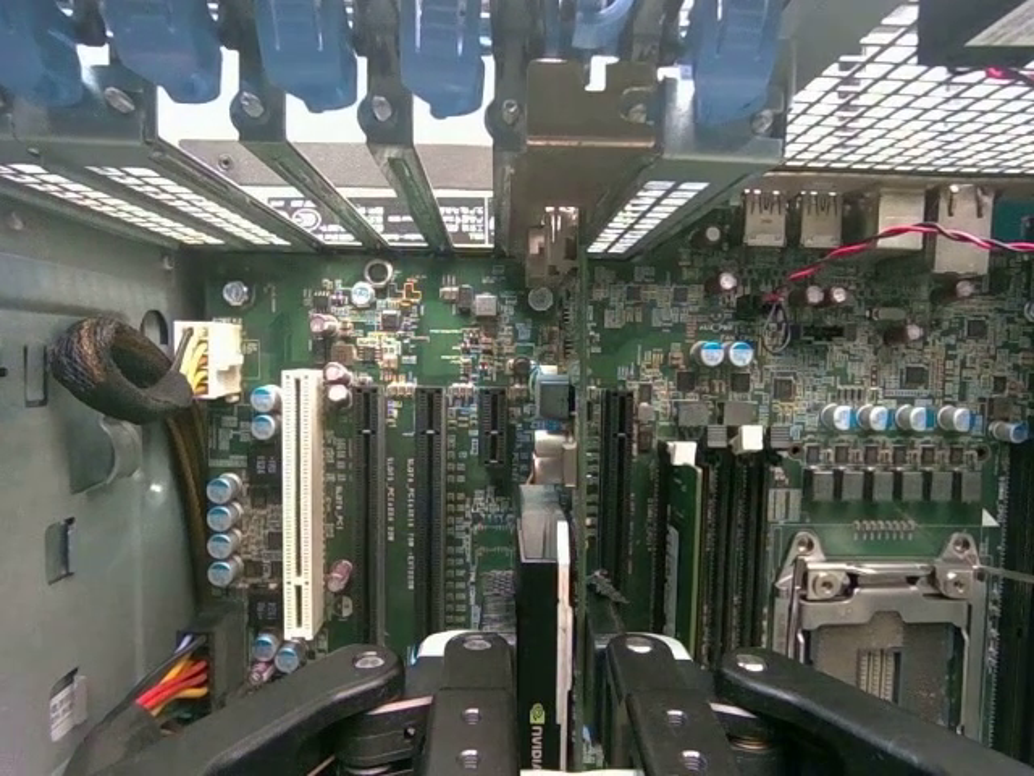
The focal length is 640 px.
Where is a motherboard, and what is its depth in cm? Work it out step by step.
Position in the image: (773, 453)
Edges: (210, 425), (1008, 487)
Size in pixels = sqrt((1008 - 210)^2 + (487 - 425)^2) = 800 px
Physical size: about 27.4 cm
Depth = focal length * physical size / size in pixels = 640 * 27.4 / 800 = 21.9 cm
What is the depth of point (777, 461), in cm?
20.2
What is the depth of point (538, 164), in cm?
10.8
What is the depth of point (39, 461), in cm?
14.5
